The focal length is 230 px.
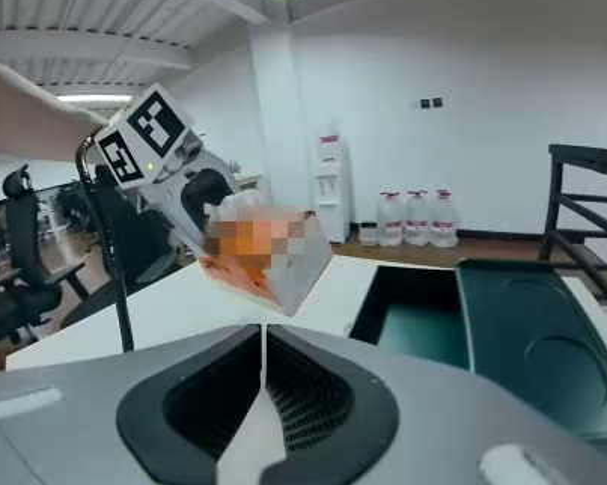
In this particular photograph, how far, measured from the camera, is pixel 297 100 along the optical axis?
2.45 metres

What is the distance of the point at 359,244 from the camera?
250.4 centimetres

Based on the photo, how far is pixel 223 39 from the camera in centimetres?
256.5

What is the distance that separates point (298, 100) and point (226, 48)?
163.4cm

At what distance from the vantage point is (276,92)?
8.210 ft

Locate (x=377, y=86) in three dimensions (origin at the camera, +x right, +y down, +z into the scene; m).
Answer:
(0.846, -1.622, 2.094)

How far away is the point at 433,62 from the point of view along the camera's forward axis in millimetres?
1779

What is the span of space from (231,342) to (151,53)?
172.49 inches

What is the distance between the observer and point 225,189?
0.930 feet

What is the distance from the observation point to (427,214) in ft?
7.37

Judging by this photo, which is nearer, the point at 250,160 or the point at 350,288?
the point at 350,288

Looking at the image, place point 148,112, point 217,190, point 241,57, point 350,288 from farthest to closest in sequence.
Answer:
point 241,57 → point 350,288 → point 217,190 → point 148,112

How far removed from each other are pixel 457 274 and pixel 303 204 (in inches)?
105.09

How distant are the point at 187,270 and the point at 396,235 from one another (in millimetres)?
2218

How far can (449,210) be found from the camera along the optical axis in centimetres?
216.0

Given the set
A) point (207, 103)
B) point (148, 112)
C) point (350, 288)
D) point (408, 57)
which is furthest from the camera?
point (207, 103)

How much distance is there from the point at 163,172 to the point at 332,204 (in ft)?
7.43

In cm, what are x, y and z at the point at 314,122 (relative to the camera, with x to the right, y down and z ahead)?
(16.1, -141.8, 250.8)

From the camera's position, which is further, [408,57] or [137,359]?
[408,57]

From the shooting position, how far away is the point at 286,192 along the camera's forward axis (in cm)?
293.5

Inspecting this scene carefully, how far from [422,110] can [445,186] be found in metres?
0.80

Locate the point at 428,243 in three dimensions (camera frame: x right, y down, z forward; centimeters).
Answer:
(132.2, 2.8, 233.2)
